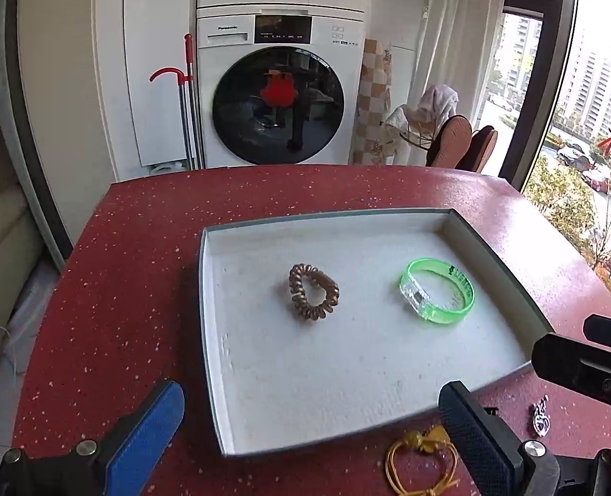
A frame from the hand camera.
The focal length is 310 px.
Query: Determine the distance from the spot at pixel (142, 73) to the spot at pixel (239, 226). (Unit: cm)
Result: 99.8 centimeters.
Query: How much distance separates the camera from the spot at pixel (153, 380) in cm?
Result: 19.8 centimeters.
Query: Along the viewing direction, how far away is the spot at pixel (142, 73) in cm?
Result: 86.9 centimeters.
